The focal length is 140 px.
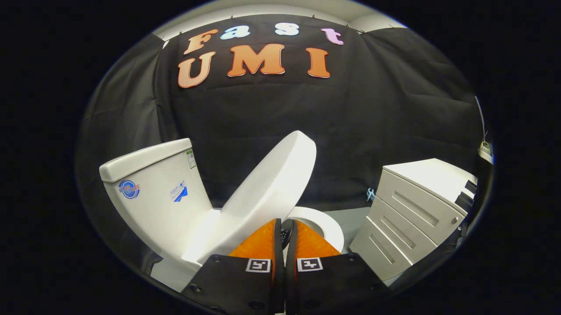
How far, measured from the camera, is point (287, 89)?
2.726 feet

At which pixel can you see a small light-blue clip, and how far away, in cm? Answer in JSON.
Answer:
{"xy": [371, 194], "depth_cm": 120.1}

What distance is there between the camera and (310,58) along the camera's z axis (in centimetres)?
75.4

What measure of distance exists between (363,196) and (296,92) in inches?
47.05

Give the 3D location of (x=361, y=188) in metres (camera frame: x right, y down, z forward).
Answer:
(0.711, 0.262, 1.170)

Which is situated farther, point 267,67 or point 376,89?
point 376,89

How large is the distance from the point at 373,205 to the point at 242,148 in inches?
33.94

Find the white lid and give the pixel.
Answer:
(271,183)

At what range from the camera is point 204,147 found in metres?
0.921

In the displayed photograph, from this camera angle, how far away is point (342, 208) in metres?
1.225

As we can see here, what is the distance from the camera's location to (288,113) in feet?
2.910

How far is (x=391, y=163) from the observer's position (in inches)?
41.32

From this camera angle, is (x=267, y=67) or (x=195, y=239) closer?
(x=195, y=239)

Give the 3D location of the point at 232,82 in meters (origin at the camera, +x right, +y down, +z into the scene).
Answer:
(-0.348, -0.622, 0.766)

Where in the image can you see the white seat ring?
(326, 225)

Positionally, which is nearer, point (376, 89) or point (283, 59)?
point (283, 59)

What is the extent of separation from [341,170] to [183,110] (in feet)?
4.404

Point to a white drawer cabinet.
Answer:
(416,214)

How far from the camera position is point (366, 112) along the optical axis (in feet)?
3.061

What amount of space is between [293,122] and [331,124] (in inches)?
10.61

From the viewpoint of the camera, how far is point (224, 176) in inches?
39.74
